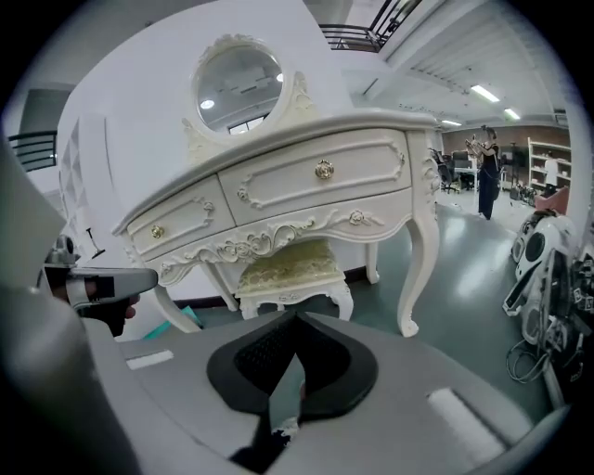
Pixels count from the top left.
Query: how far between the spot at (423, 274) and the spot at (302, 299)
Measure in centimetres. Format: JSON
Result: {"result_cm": 36.9}
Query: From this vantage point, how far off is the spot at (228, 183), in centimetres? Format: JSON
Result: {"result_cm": 24.8}
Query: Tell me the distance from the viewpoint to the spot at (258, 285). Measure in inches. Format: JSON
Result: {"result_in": 15.9}
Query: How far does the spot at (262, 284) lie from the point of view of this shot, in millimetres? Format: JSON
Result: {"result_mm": 401}
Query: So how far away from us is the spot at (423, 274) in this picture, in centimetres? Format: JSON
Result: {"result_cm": 31.4}
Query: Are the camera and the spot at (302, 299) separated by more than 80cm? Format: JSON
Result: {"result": false}
